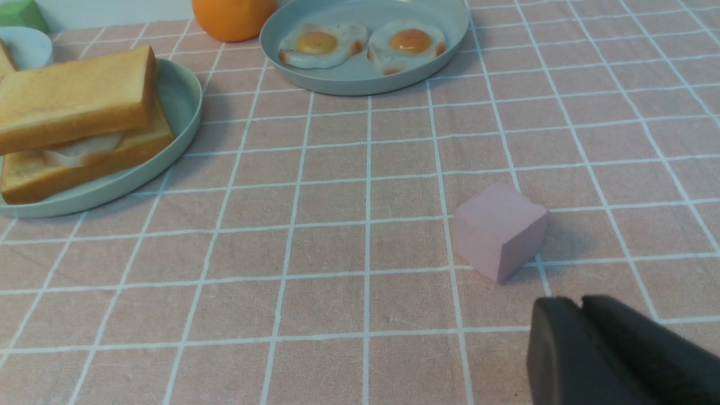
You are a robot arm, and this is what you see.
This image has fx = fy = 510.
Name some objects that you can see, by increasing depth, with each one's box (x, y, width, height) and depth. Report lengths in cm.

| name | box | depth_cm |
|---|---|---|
| pink cube | [451, 183, 98, 100] | 25.6 |
| toast sandwich | [0, 48, 174, 156] | 34.7 |
| fried egg | [42, 132, 81, 36] | 35.4 |
| toast sandwich | [0, 46, 156, 109] | 35.7 |
| gray-green plate | [0, 58, 202, 160] | 43.3 |
| fried egg | [367, 20, 79, 55] | 45.5 |
| fried egg | [278, 23, 90, 46] | 46.7 |

